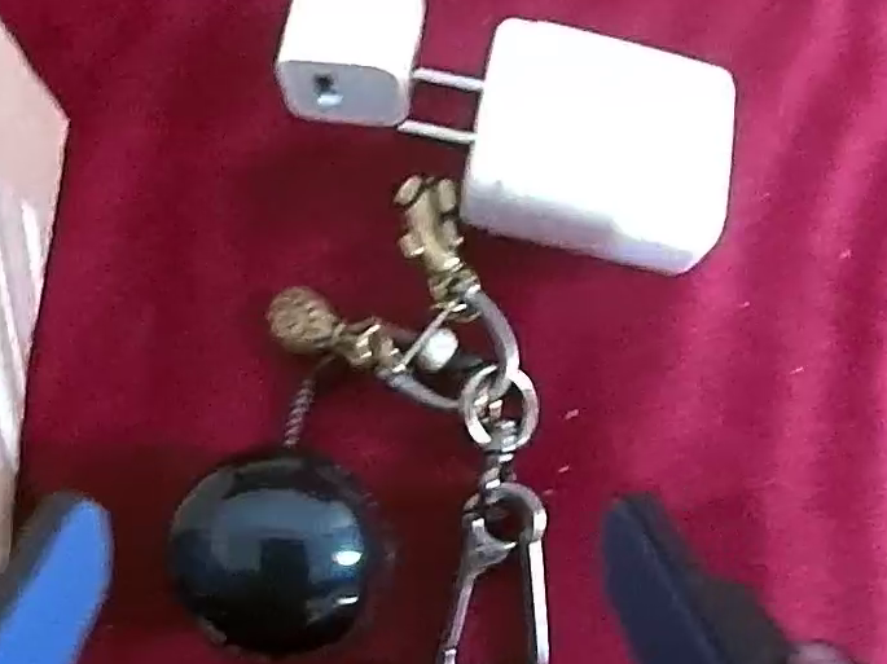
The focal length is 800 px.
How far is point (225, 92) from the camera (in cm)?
18.1
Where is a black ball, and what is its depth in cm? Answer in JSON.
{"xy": [273, 564], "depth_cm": 11.7}
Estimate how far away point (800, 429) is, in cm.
15.3
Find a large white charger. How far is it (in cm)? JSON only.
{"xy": [598, 144], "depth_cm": 14.6}
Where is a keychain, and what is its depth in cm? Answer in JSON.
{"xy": [477, 404], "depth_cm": 15.0}
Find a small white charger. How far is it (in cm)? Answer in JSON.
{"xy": [354, 33], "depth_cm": 15.7}
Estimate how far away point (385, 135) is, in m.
0.18
